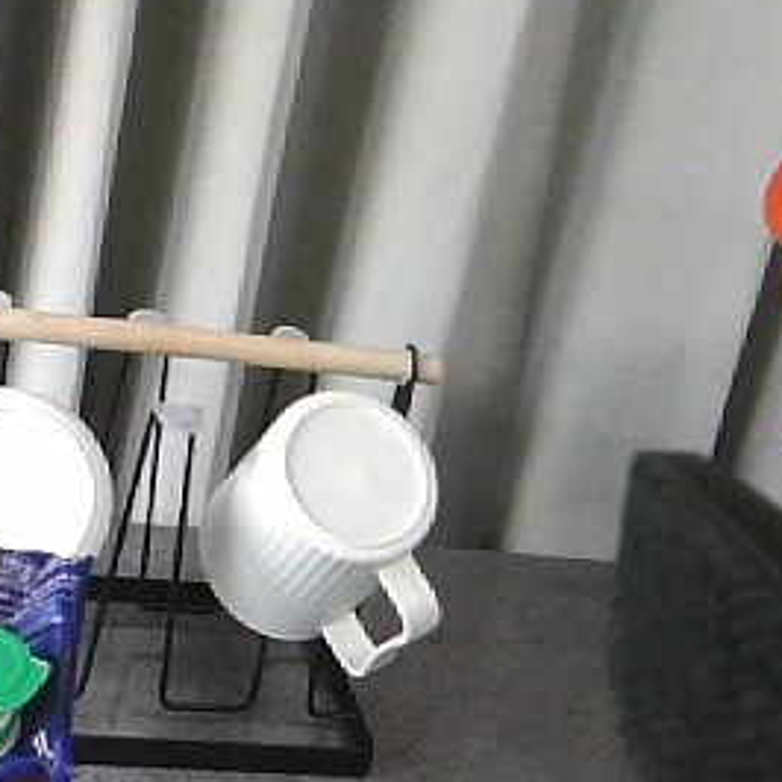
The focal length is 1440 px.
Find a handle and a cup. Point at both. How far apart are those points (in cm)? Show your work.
Handle: at (404, 583), depth ≈ 58.9 cm
Cup: at (318, 518), depth ≈ 58.6 cm
Gap across the image ≈ 4.4 cm
Depth gap = 58.9 - 58.6 = 0.3 cm
Total distance = sqrt(gap across the image^2 + depth gap^2) = sqrt(4.4^2 + 0.3^2) = 4.4 cm
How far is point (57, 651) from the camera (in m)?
0.366
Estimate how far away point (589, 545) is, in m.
0.896
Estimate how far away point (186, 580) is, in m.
0.754
